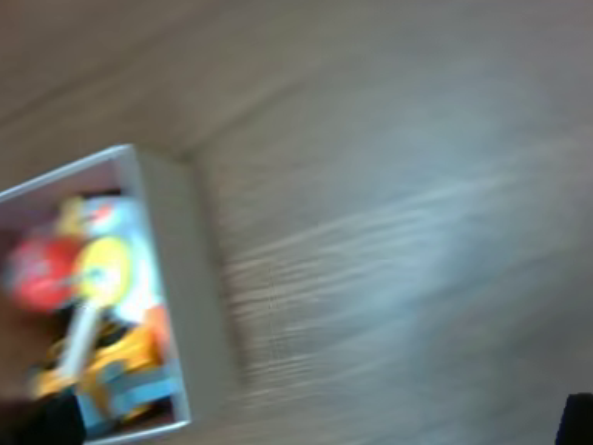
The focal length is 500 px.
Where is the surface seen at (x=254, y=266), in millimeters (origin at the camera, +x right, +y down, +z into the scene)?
(-34, 36, 408)

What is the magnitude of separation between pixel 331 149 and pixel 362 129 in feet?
0.093

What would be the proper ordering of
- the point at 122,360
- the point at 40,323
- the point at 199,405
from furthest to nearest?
the point at 40,323 > the point at 122,360 > the point at 199,405

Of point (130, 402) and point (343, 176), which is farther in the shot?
point (343, 176)

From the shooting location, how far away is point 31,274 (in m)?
0.364

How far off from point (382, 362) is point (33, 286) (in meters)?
0.261

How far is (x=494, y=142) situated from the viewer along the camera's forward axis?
354 millimetres

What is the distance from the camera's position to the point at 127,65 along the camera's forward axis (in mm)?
462

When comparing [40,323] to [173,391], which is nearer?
[173,391]

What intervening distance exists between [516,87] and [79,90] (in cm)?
38.1

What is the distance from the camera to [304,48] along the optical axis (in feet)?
1.335

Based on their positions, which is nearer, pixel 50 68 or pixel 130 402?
pixel 130 402

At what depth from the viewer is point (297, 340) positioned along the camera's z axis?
0.392m

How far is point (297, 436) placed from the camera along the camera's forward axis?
1.266ft

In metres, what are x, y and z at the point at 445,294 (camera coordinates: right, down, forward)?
(0.108, 0.052, 0.358)

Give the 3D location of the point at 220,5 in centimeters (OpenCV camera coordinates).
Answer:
(-6.5, -18.5, 43.5)

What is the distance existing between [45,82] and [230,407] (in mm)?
352

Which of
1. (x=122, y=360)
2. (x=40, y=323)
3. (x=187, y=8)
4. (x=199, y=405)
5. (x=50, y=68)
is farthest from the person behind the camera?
(x=50, y=68)

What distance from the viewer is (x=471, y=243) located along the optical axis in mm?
354

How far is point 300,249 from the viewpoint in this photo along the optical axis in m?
0.396

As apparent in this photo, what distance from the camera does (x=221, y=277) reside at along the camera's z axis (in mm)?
416

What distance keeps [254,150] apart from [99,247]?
14.1cm

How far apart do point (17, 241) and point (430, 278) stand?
0.369 metres
